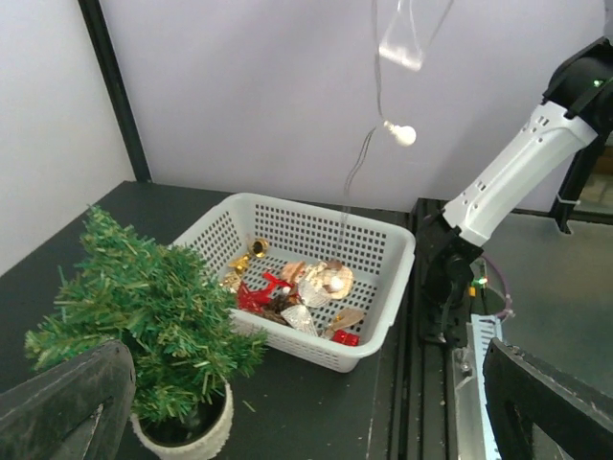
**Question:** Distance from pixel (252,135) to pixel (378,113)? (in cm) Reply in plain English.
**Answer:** The 3D distance between pixel (378,113) and pixel (252,135) comes to 30.0 cm.

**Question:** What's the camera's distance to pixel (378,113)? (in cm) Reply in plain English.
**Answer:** The camera sees pixel (378,113) at a depth of 79.1 cm.

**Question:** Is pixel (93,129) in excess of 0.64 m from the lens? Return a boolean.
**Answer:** true

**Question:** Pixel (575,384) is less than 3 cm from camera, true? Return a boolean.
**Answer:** false

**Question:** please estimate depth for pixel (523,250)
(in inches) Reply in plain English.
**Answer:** The range from the camera to pixel (523,250) is 28.4 in.

